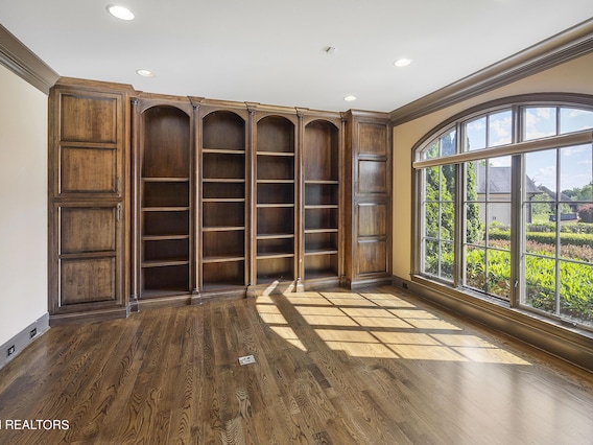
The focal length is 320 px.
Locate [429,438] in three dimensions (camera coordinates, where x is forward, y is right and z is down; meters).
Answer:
(1.79, 0.77, 1.24)

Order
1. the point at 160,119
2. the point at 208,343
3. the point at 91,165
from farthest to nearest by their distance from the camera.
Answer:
the point at 160,119, the point at 91,165, the point at 208,343

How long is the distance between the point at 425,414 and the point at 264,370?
123cm

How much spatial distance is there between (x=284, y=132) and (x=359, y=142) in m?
1.18

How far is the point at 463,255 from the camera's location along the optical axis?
3820mm

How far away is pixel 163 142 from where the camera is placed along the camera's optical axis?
441 centimetres

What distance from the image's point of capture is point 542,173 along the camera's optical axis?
2.86 meters

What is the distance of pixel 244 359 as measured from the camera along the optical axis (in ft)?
9.10

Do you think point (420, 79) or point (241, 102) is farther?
point (241, 102)

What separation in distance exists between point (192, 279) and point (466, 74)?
407 cm

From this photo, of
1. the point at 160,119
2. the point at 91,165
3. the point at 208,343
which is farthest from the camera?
the point at 160,119

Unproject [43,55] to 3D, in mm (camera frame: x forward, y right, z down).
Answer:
(3014, -2309, -1524)

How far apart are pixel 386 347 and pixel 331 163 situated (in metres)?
3.12

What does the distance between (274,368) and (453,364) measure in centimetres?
149

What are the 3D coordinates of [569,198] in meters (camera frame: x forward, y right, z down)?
(2.66, 2.37, -0.20)

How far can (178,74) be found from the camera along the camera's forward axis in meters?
3.45

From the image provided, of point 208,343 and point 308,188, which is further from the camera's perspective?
point 308,188

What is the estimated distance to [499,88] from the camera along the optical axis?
3177 mm

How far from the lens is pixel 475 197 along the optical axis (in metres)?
3.61

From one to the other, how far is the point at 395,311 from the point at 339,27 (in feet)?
10.1

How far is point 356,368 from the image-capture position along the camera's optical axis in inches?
102

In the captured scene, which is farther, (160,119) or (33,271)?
(160,119)

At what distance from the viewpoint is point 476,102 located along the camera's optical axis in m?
3.46
